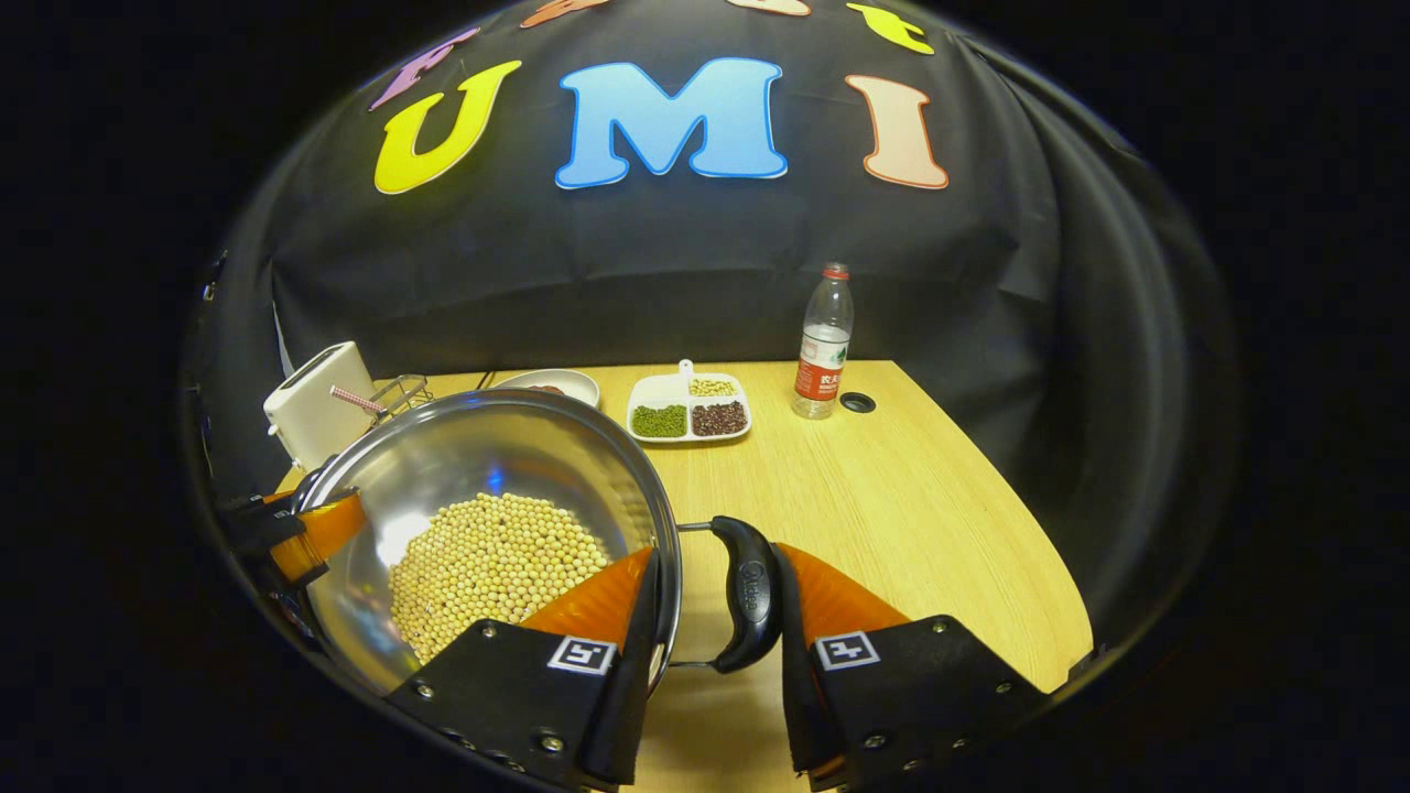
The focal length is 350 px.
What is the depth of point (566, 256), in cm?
47.4
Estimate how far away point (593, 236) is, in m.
0.460
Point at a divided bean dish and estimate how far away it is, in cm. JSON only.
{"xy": [687, 405], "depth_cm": 47.0}
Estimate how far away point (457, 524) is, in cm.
17.9
